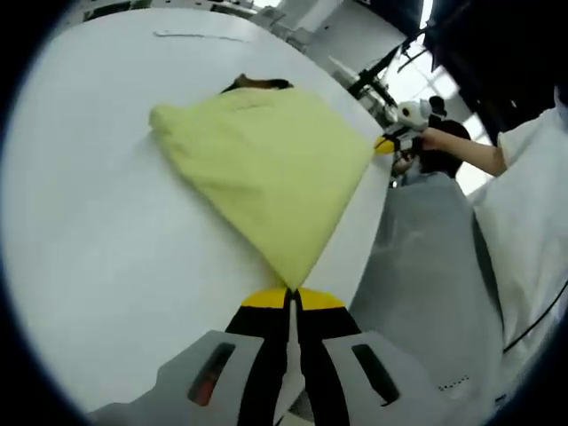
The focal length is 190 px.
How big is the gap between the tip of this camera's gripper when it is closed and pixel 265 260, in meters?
0.025

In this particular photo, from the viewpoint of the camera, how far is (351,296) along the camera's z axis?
169mm

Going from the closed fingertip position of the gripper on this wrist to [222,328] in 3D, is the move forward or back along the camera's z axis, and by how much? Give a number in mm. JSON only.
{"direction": "back", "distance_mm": 29}

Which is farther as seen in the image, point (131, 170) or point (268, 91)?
point (268, 91)

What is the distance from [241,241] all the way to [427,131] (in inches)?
19.49

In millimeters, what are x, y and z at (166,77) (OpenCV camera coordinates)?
(-162, -171, 158)

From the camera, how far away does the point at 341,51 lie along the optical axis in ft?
10.523

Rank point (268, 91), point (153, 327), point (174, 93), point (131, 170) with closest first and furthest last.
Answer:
point (153, 327), point (131, 170), point (174, 93), point (268, 91)

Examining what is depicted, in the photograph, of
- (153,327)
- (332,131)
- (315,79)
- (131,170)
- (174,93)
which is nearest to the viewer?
(153,327)

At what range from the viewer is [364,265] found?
20.4cm

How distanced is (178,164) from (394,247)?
0.305 metres

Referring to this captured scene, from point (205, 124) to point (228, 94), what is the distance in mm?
66

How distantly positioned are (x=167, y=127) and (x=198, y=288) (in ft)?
0.424

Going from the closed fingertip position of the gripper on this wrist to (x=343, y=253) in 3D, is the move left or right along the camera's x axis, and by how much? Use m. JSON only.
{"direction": "right", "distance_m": 0.058}

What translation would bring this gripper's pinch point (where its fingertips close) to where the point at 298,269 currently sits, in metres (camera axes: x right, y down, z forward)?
(0.009, -0.001, 0.025)

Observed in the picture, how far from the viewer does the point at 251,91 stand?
0.207 m

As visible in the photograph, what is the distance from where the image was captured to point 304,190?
7.58 inches

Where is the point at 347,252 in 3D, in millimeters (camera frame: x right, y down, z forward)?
(61, 47, 195)

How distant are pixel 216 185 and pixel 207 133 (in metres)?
0.054

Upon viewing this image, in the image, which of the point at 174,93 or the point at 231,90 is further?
the point at 231,90

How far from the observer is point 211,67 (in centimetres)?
21.9

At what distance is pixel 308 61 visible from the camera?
0.644 metres

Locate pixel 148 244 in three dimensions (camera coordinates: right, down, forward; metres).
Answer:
(-0.090, 0.022, 0.092)

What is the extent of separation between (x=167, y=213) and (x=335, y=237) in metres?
0.158

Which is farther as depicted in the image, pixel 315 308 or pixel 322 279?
pixel 322 279

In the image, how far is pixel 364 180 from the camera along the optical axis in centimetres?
30.9

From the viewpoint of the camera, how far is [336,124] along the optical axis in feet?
1.117
